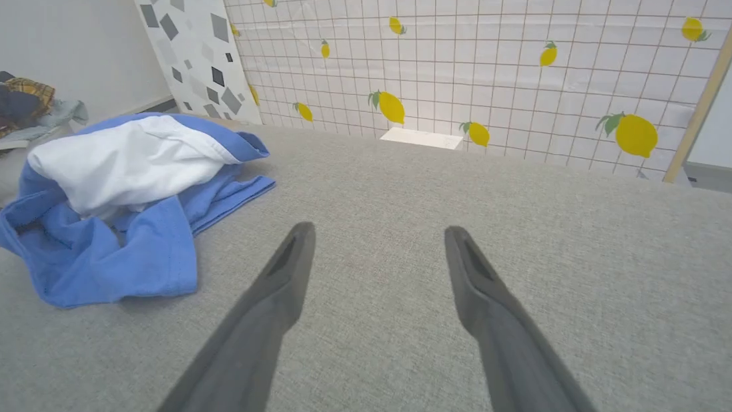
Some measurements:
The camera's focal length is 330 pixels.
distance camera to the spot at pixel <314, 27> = 94.5 cm
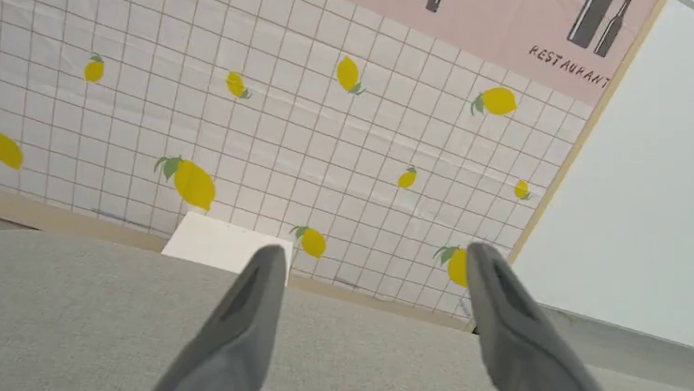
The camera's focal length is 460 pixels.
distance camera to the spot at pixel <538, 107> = 89.2 cm
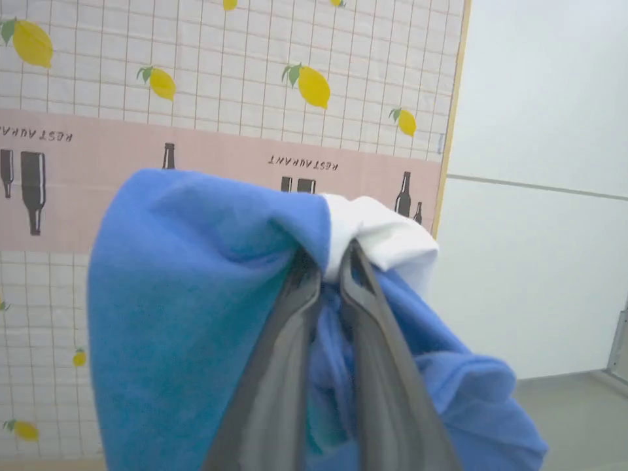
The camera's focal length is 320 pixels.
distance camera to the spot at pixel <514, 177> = 115.2 cm
